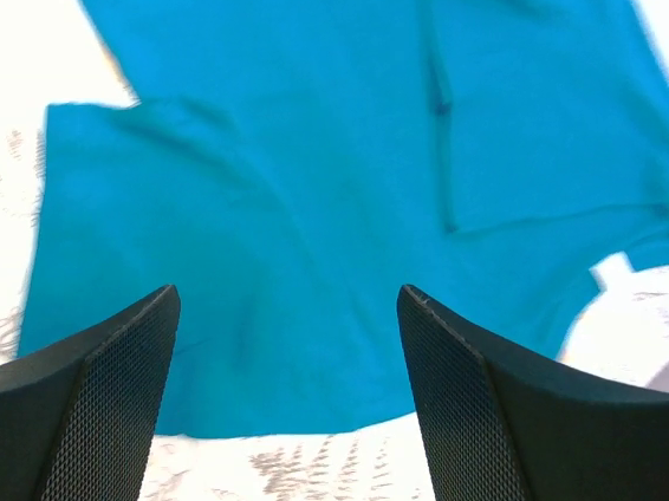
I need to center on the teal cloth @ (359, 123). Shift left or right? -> right
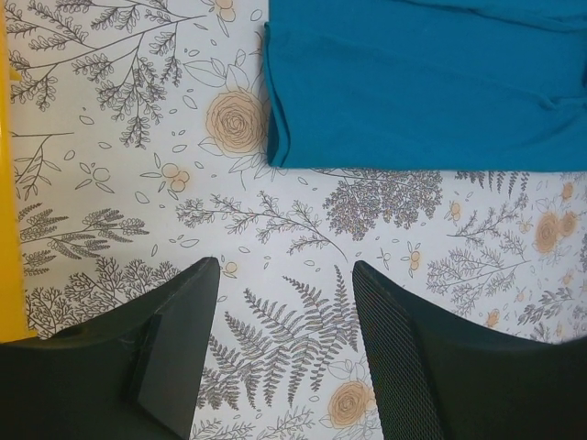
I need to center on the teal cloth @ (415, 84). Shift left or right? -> right
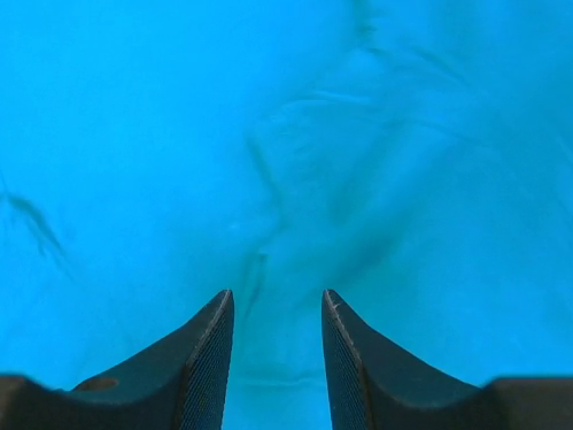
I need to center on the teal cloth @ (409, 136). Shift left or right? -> right
